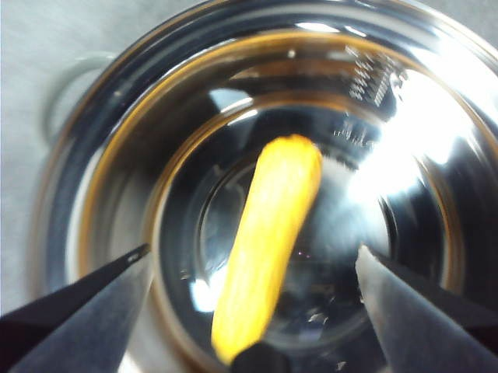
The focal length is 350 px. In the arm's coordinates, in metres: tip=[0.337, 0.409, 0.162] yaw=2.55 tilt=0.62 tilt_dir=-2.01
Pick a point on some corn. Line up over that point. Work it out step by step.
Corn: pixel (268, 249)
Spot straight below the gripper: (265, 258)
Error right in the picture ≈ 0.002 m
Error up in the picture ≈ 0.005 m
Picture right, in the arm's axes = (cos(yaw), sin(yaw)) = (cos(2.55), sin(2.55)) = (-0.830, 0.558)
Picture up, in the arm's axes = (-sin(yaw), cos(yaw)) = (-0.558, -0.830)
Move = error right * picture right + error up * picture up = 0.002 * (-0.830, 0.558) + 0.005 * (-0.558, -0.830) = (-0.004, -0.003) m
New position = tip + move = (0.337, 0.409) + (-0.004, -0.003) = (0.333, 0.406) m
Length of the move = sqrt((-0.004)^2 + (-0.003)^2) = 0.005 m
Lined up already (within 0.02 m)? 0.005 < 0.02, so yes
